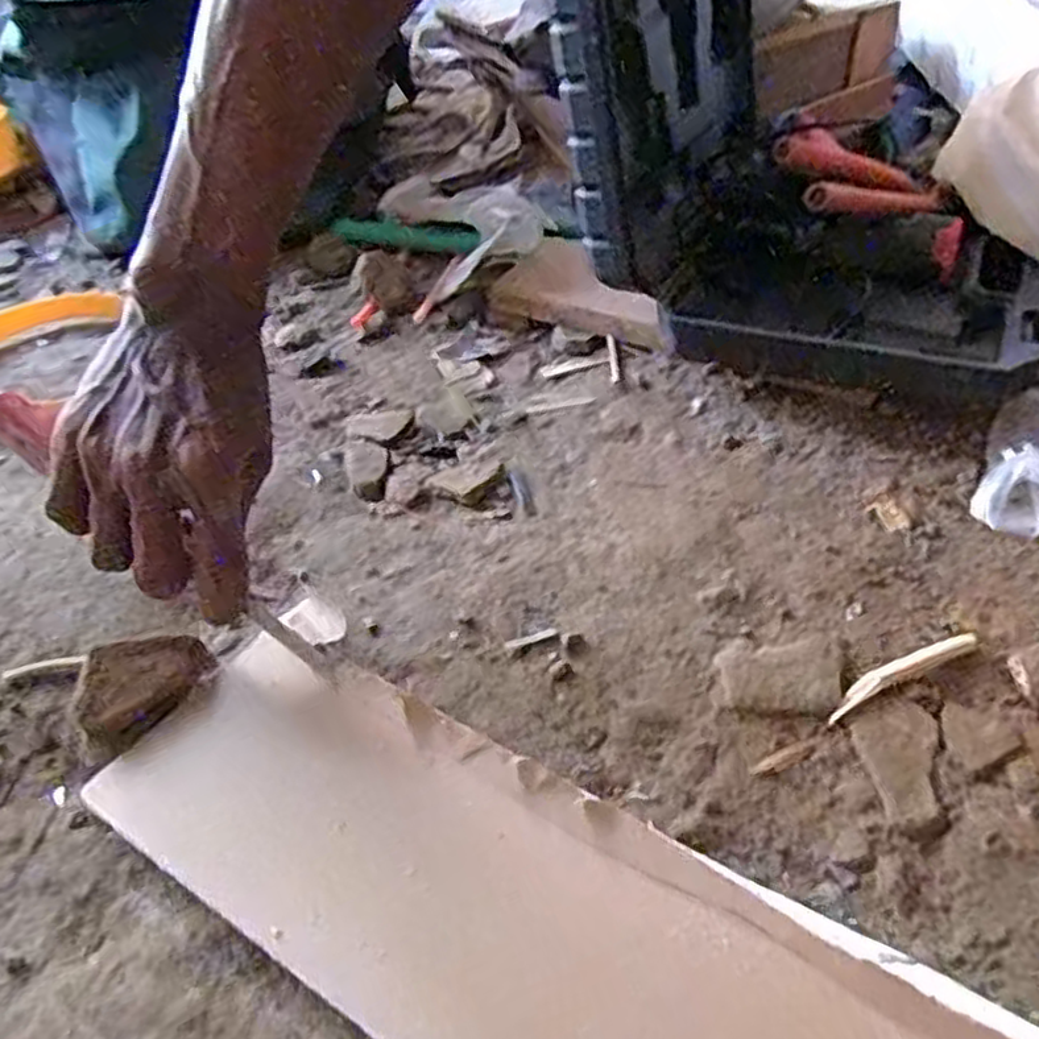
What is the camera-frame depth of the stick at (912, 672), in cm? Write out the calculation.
Edge pixels: (828, 718), (978, 639)
Real size across the view ≈ 8.1 cm
Size in pixels = √((978 - 828)² + (718 - 639)²) = 170 px
Focal length ≈ 880 px
Distance from the camera = focal length × real size / size in pixels = 880 × 8.1 / 170 = 41.9 cm
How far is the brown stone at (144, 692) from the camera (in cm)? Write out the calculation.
Edge pixels: (84, 752), (206, 645)
Real size across the view ≈ 7.2 cm
Size in pixels = √((206 - 84)² + (752 - 645)²) = 162 px
Distance from the camera = focal length × real size / size in pixels = 880 × 7.2 / 162 = 39.1 cm
